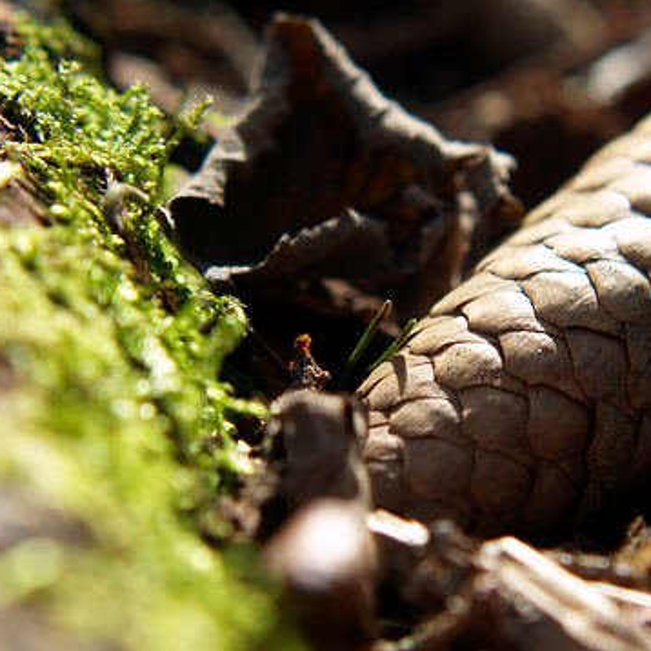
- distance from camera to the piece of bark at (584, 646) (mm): 125
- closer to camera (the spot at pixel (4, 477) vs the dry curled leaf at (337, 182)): spot at pixel (4, 477)
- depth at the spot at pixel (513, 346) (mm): 152
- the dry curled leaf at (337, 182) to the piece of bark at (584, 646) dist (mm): 79
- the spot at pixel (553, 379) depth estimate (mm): 152
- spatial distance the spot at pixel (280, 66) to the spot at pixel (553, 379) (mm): 61
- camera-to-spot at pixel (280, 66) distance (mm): 180
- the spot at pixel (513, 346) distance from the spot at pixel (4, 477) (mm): 61
